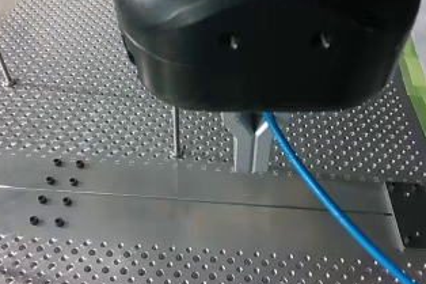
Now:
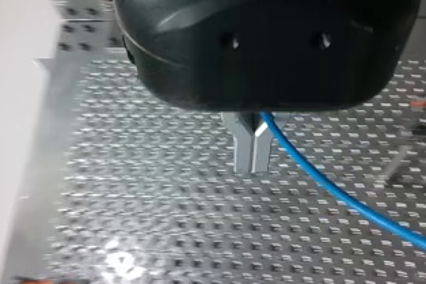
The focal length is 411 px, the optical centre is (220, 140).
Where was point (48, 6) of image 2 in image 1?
out of view
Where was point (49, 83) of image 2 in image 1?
out of view
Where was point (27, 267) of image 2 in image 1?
out of view
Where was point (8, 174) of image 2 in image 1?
out of view
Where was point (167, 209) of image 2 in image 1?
out of view
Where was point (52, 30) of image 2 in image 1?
out of view
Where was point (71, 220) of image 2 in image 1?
out of view
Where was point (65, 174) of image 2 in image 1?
out of view
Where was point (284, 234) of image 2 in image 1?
out of view
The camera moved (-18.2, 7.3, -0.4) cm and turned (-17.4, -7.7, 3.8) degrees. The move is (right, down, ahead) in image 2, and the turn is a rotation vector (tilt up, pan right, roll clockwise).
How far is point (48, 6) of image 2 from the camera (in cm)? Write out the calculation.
In image 1: out of view, so can't triangulate
Depth ≈ 61.1 cm
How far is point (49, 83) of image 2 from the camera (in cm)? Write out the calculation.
In image 1: out of view, so can't triangulate
Depth ≈ 54.1 cm
